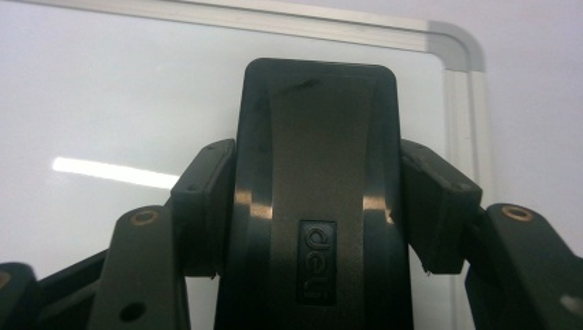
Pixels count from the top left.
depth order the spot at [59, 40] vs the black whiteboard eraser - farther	The spot at [59, 40]
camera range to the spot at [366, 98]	9.1 cm
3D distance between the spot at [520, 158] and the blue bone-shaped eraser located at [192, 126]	No blue bone-shaped eraser visible
